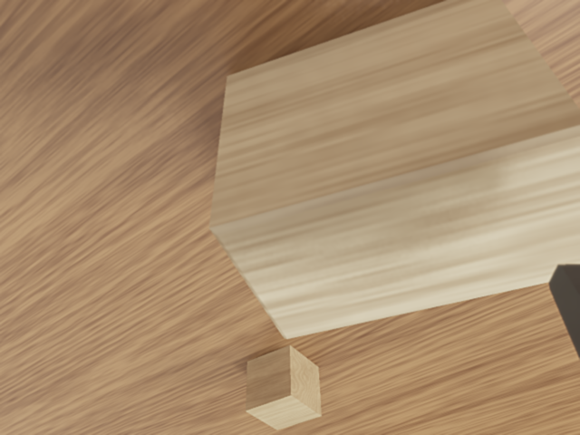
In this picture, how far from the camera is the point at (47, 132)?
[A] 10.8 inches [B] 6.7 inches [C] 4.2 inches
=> [B] 6.7 inches
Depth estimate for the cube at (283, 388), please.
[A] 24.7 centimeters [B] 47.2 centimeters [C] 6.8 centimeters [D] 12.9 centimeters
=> [A] 24.7 centimeters
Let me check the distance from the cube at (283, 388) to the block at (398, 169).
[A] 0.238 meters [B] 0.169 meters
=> [B] 0.169 meters
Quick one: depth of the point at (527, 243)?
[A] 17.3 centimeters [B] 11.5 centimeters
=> [B] 11.5 centimeters
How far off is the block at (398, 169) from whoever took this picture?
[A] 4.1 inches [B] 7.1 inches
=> [A] 4.1 inches
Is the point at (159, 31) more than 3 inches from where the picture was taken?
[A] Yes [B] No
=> [A] Yes
